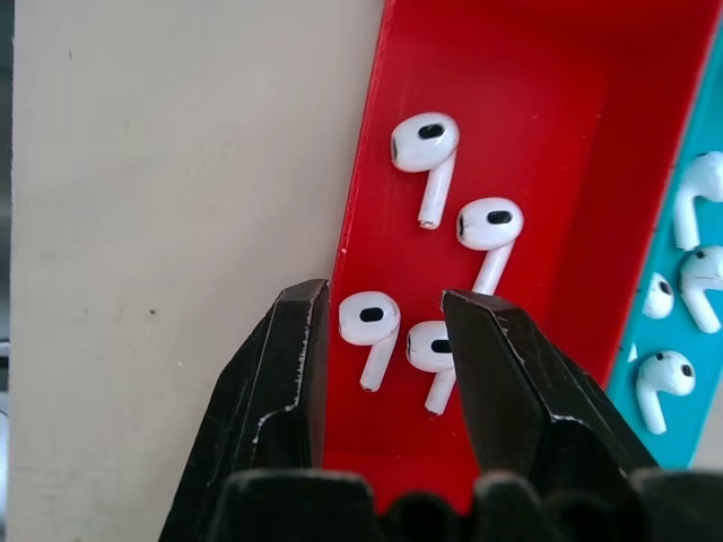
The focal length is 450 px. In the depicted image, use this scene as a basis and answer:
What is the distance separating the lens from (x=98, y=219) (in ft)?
0.422

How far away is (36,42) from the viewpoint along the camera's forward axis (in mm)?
118

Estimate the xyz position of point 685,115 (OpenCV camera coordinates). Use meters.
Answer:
(0.088, -0.041, 0.118)

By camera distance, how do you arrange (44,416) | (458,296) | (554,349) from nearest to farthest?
(554,349) < (458,296) < (44,416)

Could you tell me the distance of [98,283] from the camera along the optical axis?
5.19 inches

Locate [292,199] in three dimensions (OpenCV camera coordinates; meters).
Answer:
(-0.019, -0.021, 0.135)

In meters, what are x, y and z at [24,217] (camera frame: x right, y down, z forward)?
(-0.093, -0.015, 0.124)

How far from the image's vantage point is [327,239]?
138 millimetres

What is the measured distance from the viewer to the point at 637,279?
0.127 m

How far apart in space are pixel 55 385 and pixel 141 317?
0.033m

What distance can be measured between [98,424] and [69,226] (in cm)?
6.2

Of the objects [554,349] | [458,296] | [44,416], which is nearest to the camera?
[554,349]

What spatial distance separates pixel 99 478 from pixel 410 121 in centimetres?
14.7

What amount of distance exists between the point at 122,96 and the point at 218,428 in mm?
105

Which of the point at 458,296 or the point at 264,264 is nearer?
the point at 458,296

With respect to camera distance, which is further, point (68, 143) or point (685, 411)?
point (685, 411)

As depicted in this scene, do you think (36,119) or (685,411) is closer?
(36,119)

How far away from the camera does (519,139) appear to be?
0.464ft

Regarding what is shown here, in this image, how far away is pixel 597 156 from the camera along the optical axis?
0.144 metres

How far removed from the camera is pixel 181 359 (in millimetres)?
139

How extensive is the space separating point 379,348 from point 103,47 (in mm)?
115

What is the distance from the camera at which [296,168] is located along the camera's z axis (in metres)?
0.133

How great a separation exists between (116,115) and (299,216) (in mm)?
58
